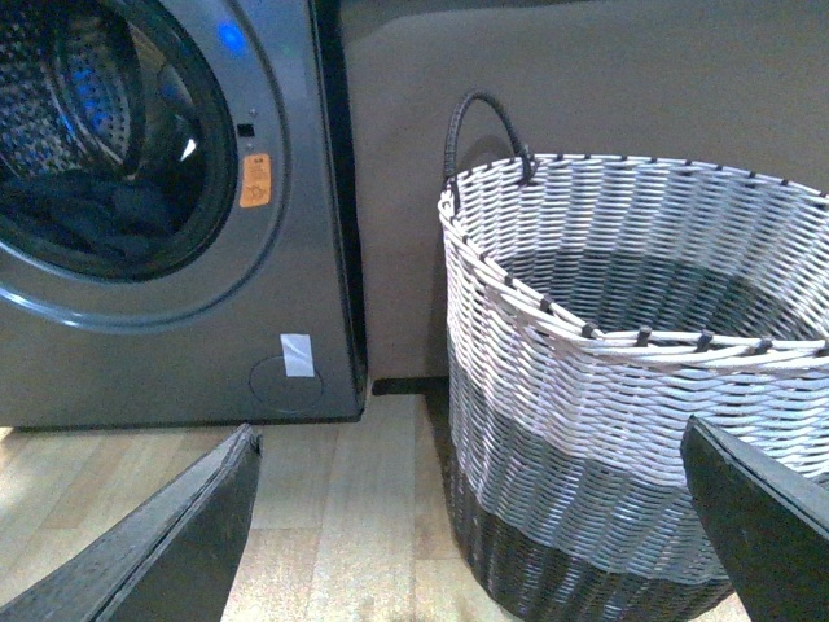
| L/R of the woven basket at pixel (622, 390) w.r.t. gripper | Right. |
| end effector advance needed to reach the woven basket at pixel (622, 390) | 19 centimeters. |
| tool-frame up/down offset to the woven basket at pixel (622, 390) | 14 centimeters down. |
